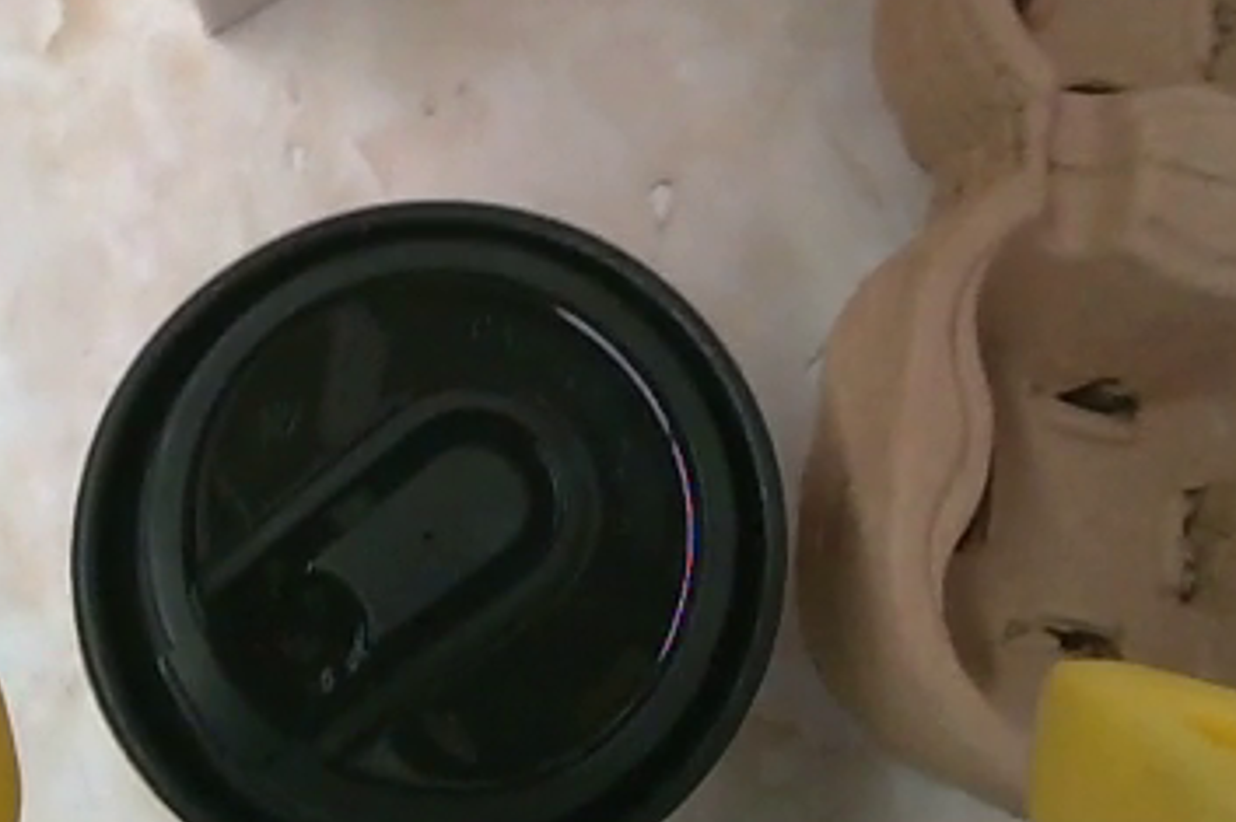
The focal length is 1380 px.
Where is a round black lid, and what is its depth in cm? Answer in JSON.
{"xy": [428, 519], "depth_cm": 17.2}
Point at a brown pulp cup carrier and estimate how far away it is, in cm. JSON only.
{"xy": [1153, 414], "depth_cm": 26.4}
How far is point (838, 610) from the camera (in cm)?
22.8
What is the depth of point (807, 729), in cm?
27.9
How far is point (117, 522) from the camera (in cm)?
16.9
